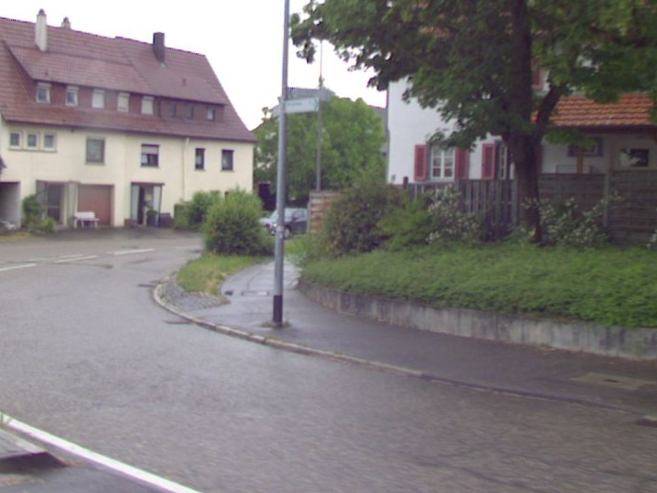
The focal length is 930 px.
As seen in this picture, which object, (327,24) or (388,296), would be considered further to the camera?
(327,24)

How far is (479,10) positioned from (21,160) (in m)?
32.3

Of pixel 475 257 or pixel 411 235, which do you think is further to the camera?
pixel 411 235

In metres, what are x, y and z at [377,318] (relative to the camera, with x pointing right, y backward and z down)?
(0.77, -15.92, 1.17)

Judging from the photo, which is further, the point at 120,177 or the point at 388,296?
the point at 120,177

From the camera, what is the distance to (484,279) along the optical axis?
14.2 m

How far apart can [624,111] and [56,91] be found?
3131cm

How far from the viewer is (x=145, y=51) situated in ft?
180

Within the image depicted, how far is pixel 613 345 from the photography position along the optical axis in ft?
39.0

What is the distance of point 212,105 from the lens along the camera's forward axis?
5513 centimetres

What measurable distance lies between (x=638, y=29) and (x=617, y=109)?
11.0m

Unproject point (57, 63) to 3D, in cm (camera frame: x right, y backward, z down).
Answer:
(-1439, -4783, -948)

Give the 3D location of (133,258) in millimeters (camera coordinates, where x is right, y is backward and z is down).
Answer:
(-7197, -33684, 430)

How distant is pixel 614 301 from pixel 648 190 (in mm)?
5376

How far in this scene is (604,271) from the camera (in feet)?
42.3

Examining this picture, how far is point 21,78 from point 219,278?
89.6ft

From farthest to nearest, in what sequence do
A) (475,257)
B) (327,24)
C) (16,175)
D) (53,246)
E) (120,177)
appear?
(120,177)
(16,175)
(53,246)
(327,24)
(475,257)

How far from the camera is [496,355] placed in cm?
1219

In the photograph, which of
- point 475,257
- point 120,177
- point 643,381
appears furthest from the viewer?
point 120,177

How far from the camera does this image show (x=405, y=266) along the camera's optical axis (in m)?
16.8

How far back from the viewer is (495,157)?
2528 cm

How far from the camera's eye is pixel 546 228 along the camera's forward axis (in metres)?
18.0

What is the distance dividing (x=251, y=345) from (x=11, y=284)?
11.4 metres
